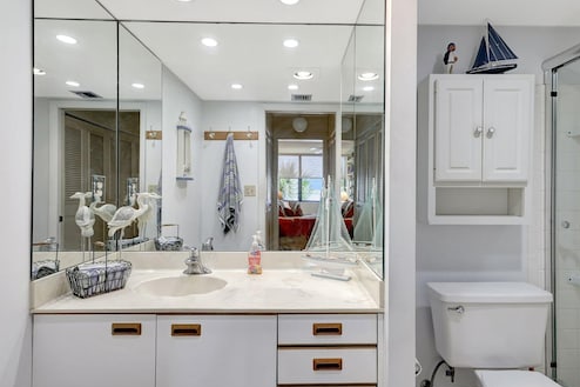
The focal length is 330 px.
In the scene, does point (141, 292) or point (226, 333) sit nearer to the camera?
point (226, 333)

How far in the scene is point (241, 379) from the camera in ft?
4.38

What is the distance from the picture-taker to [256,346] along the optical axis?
1342 millimetres

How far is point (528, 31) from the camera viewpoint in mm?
1996

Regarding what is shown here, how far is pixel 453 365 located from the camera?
1.73 metres

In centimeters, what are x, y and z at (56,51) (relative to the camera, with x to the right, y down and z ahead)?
(-106, -65, 153)

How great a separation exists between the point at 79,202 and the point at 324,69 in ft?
4.97

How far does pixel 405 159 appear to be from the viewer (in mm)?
1273

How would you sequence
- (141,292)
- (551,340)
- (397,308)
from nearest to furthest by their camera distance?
(397,308) < (141,292) < (551,340)

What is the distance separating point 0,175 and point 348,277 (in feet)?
5.07

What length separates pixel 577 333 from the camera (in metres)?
1.86

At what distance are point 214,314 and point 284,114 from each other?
120cm

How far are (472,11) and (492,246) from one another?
1.40m

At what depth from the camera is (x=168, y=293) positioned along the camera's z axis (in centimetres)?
179

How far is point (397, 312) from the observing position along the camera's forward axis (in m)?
1.27

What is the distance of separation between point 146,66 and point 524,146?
2.21m

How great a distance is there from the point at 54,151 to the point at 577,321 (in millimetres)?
2926

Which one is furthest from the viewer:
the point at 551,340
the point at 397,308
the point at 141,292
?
the point at 551,340

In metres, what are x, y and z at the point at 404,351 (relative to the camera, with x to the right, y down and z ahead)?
(0.45, 0.61, 1.26)

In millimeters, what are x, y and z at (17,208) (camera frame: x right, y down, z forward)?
(-1059, 60, 1308)

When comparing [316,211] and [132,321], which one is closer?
[132,321]

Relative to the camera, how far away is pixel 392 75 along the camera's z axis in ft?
4.16

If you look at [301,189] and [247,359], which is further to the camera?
[301,189]
